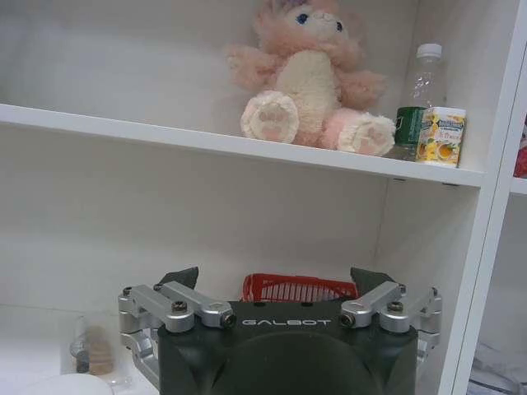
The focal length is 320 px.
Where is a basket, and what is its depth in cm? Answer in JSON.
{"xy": [260, 287], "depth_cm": 60.5}
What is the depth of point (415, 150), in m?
0.464
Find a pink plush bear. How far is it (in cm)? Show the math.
Position in the image: (314, 100)
Edge pixels: (234, 77), (384, 77)
Span in pixels = 384 - 234 = 150 px
Actual span ≈ 23.0 cm
Depth = focal length * actual span / span in pixels = 320 * 23.0 / 150 = 49.1 cm
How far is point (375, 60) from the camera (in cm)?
59.2
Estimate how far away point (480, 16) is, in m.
0.423
